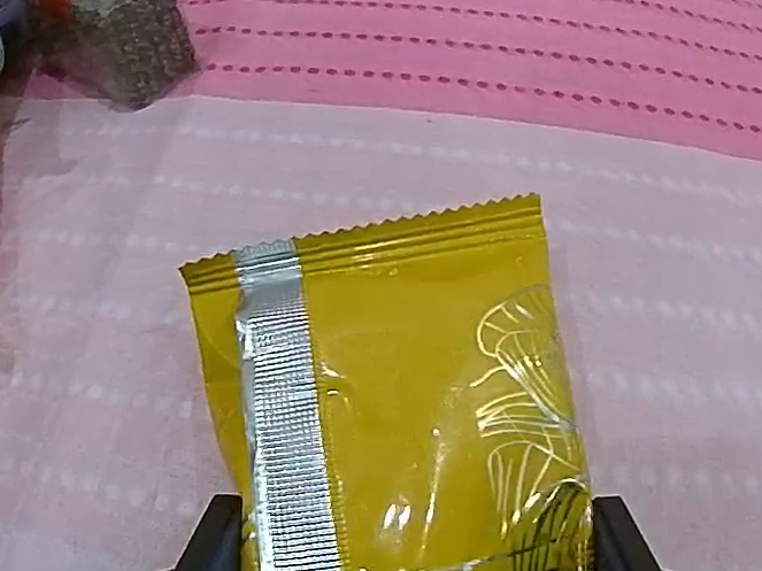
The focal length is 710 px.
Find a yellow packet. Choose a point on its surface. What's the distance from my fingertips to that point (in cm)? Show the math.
Where the fingertips would meet: at (421, 530), depth ≈ 12.9 cm
Yellow packet: at (384, 375), depth ≈ 11.6 cm
Forward = object depth − fingertip depth = 11.6 − 12.9 = -1.3 cm
Right of the fingertips ≈ -0.6 cm
Down from the fingertips ≈ -3.0 cm
Straight-line distance = √(forward² + right² + down²) = √((-1.3)² + (-0.6)² + (-3.0)²) = 3.3 cm
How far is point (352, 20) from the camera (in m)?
0.211
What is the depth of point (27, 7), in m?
0.180
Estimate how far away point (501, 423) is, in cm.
11.3
